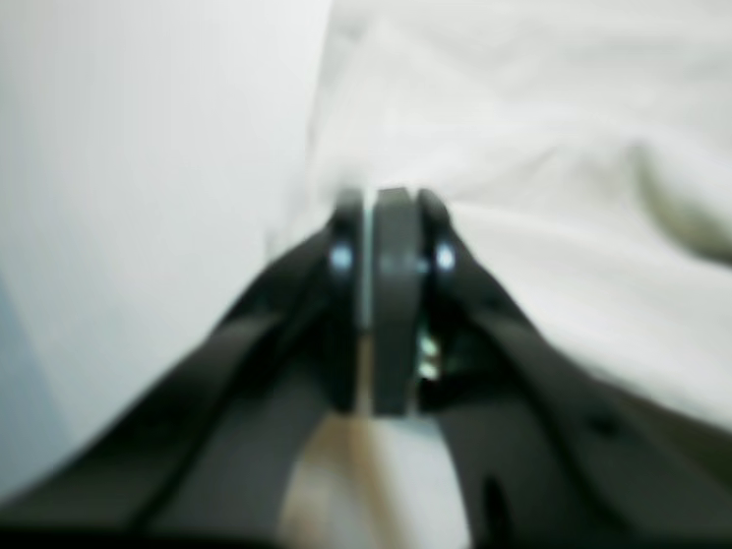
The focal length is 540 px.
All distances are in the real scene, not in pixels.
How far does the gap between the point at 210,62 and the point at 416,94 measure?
9.1 cm

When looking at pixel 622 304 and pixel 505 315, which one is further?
pixel 622 304

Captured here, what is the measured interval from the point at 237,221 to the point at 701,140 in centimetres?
19.3

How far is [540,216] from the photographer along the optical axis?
20.8cm

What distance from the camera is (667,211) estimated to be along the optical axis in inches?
8.15

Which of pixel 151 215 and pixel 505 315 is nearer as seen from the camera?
pixel 505 315

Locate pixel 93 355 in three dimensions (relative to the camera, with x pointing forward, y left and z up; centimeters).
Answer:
(24.6, 12.3, -3.7)

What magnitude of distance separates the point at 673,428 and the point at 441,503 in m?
0.098

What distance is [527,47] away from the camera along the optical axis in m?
0.211

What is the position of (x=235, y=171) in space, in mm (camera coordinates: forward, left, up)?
(232, 56, 45)

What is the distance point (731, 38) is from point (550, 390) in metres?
0.206

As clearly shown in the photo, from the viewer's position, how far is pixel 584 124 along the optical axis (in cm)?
21.0

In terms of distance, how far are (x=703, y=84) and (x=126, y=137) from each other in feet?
0.796

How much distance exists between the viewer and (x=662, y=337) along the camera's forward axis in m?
0.204

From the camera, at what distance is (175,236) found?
238 millimetres

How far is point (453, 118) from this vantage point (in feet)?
0.706

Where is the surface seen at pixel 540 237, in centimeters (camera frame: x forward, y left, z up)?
(20.7, -6.8, 1.5)

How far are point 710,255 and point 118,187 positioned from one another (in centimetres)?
25.0

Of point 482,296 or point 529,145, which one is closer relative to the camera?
point 482,296

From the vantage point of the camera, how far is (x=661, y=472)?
58 mm

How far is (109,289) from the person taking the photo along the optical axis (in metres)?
0.243
